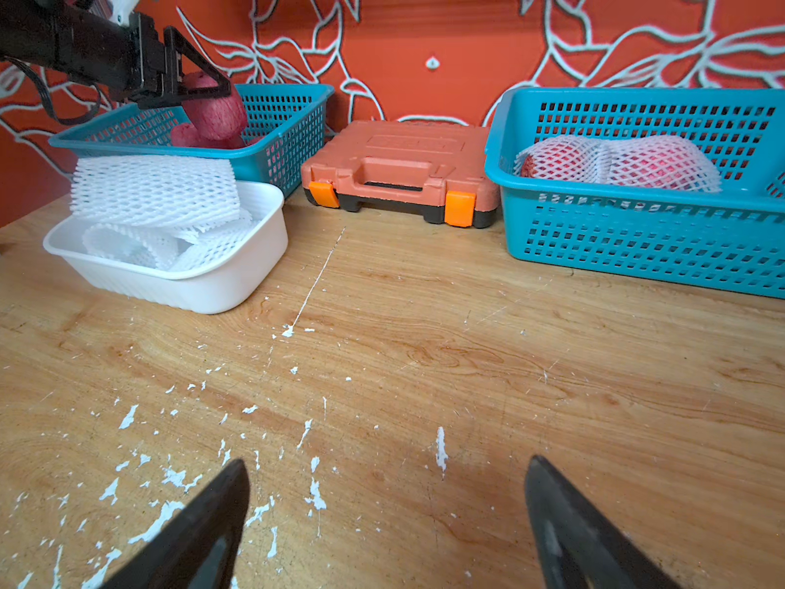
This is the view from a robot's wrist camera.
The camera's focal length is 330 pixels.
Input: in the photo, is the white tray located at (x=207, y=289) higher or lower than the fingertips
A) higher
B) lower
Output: A
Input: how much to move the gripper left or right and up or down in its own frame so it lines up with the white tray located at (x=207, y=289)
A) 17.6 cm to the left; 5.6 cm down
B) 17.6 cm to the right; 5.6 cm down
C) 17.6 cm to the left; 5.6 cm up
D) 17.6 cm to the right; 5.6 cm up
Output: A
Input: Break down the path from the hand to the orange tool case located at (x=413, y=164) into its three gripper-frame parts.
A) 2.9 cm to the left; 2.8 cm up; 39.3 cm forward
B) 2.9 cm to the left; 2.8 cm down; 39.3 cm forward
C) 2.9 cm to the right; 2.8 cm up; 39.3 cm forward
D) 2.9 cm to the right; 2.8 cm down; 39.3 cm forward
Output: C
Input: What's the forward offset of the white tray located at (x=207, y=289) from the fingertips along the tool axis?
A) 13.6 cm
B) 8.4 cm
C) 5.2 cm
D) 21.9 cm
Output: D
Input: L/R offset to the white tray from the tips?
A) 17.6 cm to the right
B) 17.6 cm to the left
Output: B
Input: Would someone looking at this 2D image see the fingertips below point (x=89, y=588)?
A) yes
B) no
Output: B
